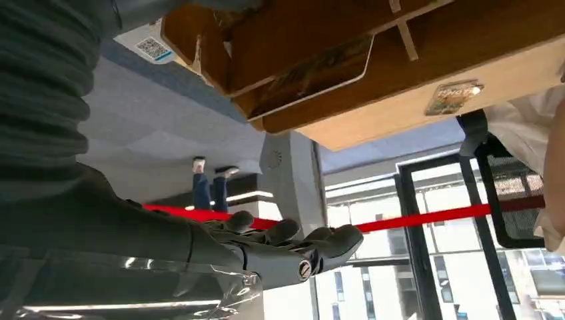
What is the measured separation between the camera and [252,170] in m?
3.154

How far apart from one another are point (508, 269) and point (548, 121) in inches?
110.75

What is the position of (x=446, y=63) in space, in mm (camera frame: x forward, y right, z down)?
(138, 79, -47)

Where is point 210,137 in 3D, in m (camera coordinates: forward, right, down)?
(2.335, -0.584, -0.198)

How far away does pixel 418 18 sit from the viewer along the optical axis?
152mm

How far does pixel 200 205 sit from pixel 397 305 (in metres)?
2.458

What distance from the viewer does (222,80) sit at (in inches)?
6.95

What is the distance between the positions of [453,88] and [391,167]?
112.14 inches

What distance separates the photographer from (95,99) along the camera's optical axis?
1.743 metres

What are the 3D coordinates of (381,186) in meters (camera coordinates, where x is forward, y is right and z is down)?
(3.556, 1.214, 0.299)

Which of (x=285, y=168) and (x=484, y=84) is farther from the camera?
(x=285, y=168)

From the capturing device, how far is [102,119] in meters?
1.968

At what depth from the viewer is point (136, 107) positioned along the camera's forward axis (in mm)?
1857

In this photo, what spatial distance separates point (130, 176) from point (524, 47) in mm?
3495

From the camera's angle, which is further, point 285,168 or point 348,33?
point 285,168

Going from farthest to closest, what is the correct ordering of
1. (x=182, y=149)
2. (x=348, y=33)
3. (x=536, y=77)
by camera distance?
1. (x=182, y=149)
2. (x=536, y=77)
3. (x=348, y=33)

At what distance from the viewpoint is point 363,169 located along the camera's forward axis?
3275 millimetres

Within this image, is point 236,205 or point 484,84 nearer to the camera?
point 484,84

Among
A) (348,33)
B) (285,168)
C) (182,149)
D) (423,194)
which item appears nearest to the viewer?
(348,33)

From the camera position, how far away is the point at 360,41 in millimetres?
133

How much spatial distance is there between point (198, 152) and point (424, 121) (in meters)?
2.308

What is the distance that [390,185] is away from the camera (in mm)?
3505

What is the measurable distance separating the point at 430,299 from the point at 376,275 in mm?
667
